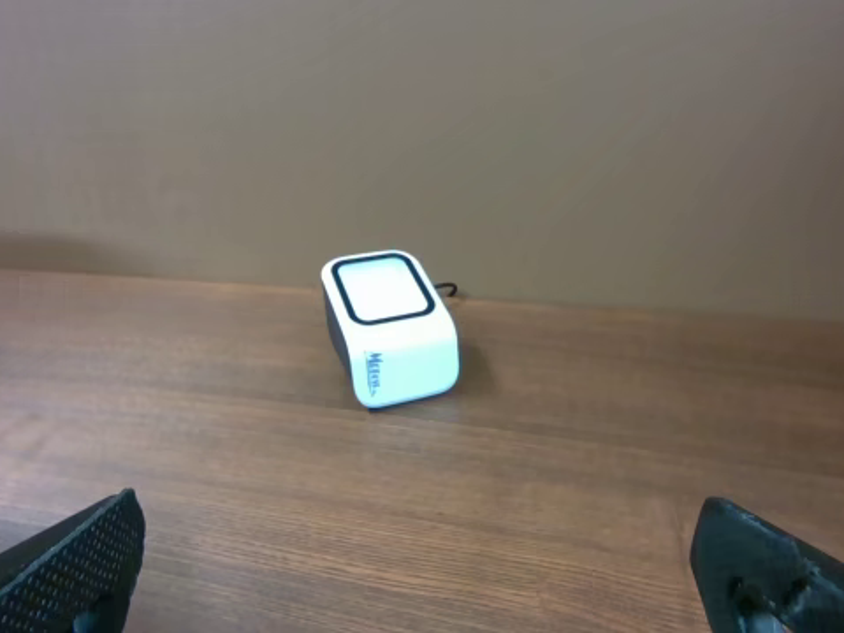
How close are the fingertips to the white box-shaped scanner located at 391,324, distance-wise (inches)? Answer in JSON.

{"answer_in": 13.9}

